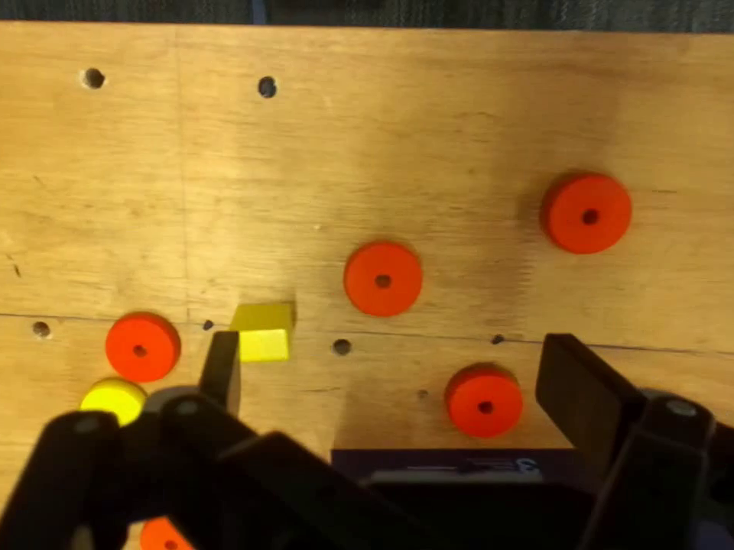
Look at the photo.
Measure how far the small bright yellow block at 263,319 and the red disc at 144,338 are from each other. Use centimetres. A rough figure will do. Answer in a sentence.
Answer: The small bright yellow block at 263,319 and the red disc at 144,338 sit about 7 cm from each other.
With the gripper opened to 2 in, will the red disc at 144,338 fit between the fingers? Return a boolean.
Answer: True
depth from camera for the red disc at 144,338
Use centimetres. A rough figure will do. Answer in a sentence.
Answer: Along the camera's viewing axis, the red disc at 144,338 is 28 cm out.
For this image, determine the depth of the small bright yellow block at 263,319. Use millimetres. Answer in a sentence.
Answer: The camera is separated from the small bright yellow block at 263,319 by 263 mm.
